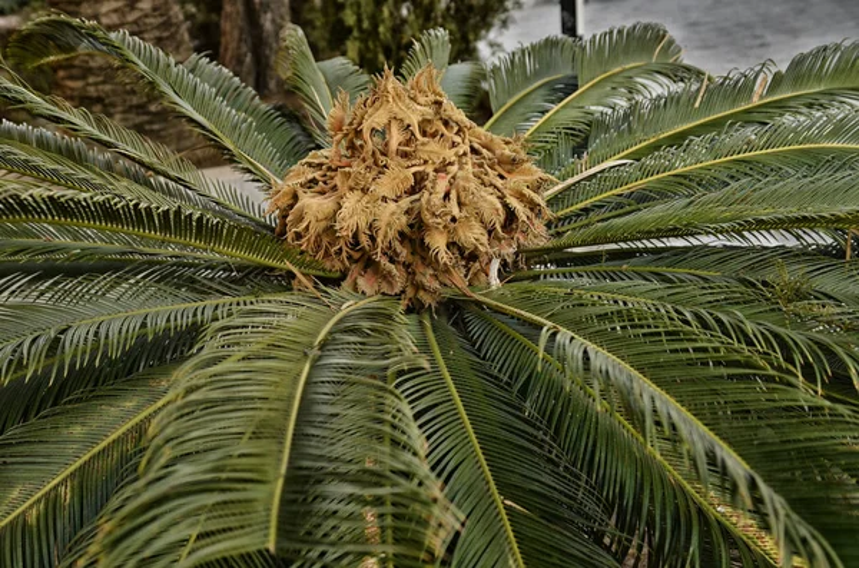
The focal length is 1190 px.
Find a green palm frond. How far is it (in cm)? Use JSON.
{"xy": [178, 90], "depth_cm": 188.3}
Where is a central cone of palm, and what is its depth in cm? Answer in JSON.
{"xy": [411, 193], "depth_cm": 157.5}
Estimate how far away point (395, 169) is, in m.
1.56
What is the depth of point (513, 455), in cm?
133.0
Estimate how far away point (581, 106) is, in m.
2.02
